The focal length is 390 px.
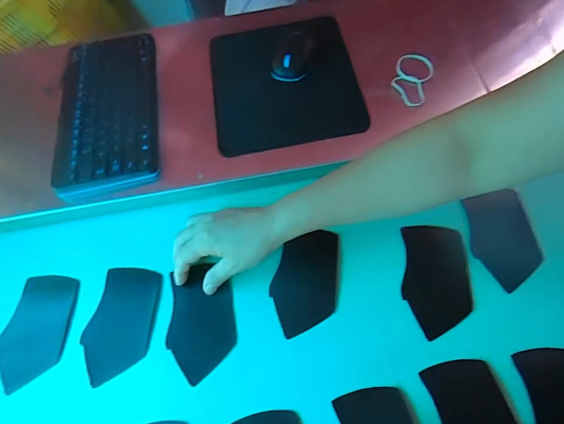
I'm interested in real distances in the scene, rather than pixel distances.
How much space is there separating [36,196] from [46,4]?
2.559ft

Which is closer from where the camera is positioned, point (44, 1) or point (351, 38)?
point (351, 38)

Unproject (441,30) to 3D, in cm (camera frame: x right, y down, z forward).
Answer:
(25.2, -28.5, 60.1)

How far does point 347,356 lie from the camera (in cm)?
40.8

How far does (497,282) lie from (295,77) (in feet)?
1.267

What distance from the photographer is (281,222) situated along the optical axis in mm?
397

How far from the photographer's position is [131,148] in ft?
1.733

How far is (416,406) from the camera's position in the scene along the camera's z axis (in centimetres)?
37.2

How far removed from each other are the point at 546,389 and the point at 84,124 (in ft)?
2.115

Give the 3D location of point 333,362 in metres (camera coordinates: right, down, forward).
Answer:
(0.056, 0.161, 0.407)

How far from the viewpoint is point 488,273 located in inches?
16.71

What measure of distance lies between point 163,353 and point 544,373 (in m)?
0.397

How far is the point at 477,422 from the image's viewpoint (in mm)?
359

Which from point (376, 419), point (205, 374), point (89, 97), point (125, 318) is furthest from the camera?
point (89, 97)

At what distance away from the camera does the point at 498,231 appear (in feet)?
1.426

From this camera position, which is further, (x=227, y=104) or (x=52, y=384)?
(x=227, y=104)

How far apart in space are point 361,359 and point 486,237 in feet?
0.663

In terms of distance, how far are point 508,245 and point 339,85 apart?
1.064 feet

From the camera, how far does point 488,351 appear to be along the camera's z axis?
1.275 ft

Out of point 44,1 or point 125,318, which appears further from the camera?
point 44,1

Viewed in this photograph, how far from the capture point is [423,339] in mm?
402

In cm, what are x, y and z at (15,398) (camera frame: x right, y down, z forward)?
(-29.0, 20.5, 43.5)

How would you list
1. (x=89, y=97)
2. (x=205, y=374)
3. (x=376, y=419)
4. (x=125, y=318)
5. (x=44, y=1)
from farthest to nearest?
(x=44, y=1), (x=89, y=97), (x=125, y=318), (x=205, y=374), (x=376, y=419)
